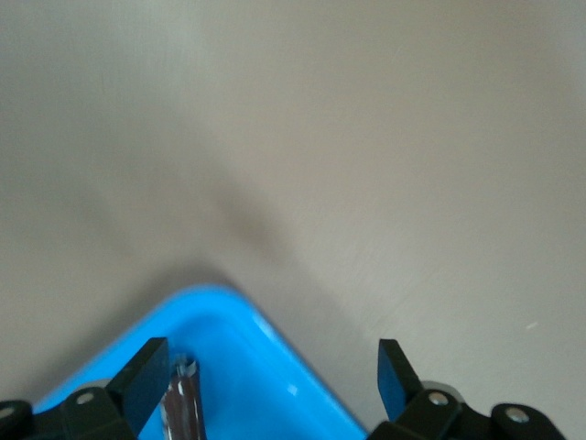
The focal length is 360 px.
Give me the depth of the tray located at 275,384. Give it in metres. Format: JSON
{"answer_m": 0.259}

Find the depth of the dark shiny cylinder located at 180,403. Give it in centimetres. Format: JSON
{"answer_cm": 22.4}

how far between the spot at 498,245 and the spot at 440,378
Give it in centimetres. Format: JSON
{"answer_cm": 11.2}

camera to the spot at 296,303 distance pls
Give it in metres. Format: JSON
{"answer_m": 0.254}

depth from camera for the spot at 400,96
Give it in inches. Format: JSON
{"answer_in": 9.8}

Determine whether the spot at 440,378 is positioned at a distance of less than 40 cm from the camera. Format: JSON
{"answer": true}

